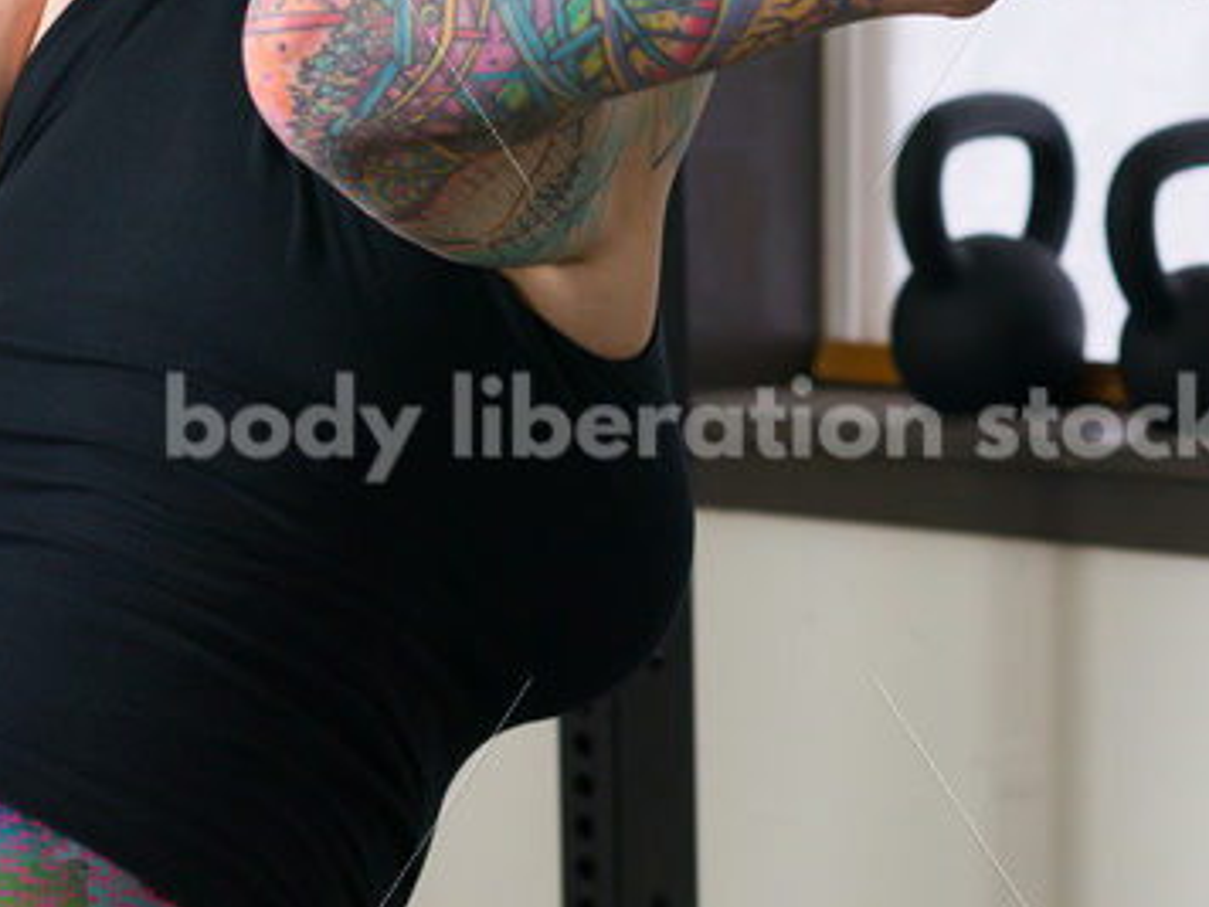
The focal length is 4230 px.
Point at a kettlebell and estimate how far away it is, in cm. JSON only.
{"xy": [986, 276], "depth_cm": 370.8}
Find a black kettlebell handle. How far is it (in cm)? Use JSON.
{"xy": [1197, 157], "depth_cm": 355.5}
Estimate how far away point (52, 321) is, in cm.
248.0
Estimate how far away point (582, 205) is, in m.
2.466
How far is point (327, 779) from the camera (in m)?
2.494
